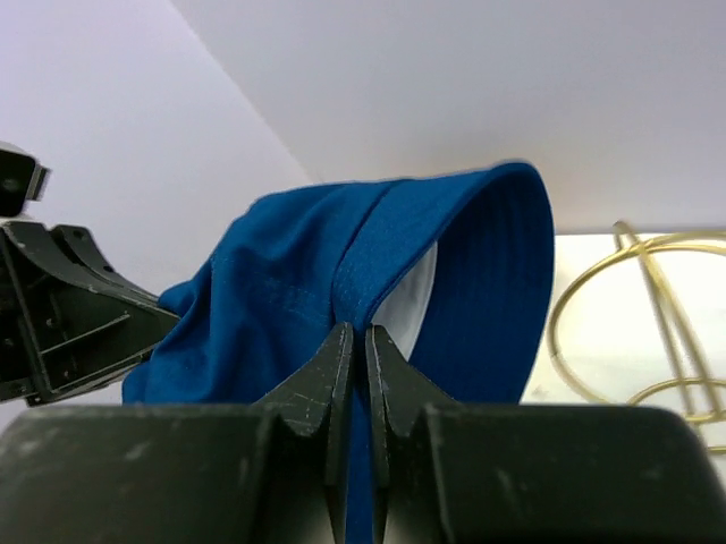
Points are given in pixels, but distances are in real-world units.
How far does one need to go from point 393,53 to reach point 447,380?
0.503 metres

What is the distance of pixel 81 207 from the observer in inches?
25.53

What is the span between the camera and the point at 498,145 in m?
0.599

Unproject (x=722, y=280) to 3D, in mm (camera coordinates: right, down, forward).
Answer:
(386, 11, 472)

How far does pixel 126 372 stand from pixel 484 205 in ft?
0.678

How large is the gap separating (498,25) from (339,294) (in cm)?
45.1

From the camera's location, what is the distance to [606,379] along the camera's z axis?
0.464 meters

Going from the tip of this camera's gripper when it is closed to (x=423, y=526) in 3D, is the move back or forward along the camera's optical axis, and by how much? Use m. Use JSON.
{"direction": "back", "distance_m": 0.111}

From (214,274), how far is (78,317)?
10.4 cm

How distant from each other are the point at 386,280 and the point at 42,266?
0.195 m

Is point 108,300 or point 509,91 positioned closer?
point 108,300

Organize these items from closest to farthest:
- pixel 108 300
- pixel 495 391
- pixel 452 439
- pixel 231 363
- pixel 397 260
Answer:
pixel 452 439
pixel 397 260
pixel 231 363
pixel 495 391
pixel 108 300

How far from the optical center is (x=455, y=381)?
0.664 feet

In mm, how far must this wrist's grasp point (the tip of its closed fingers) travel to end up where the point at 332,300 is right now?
18

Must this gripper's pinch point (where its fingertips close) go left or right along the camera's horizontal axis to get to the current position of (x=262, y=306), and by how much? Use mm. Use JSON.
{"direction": "left", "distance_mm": 37}

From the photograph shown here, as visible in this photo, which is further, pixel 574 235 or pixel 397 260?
pixel 574 235

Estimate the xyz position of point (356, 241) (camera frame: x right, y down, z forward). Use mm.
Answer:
(-1, -11, 166)

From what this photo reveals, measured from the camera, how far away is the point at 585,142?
526mm

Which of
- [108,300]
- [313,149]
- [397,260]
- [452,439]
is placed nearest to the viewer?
[452,439]

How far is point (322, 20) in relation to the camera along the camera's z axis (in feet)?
1.970

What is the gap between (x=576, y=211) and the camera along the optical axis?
61.0cm

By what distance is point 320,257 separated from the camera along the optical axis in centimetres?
17.4

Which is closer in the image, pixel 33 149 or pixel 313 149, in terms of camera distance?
pixel 33 149

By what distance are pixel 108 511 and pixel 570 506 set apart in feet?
0.099

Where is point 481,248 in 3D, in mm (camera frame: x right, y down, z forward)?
(55, -10, 205)

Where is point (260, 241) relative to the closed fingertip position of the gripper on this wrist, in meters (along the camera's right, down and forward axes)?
(-0.039, -0.031, 0.038)

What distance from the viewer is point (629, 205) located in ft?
1.834
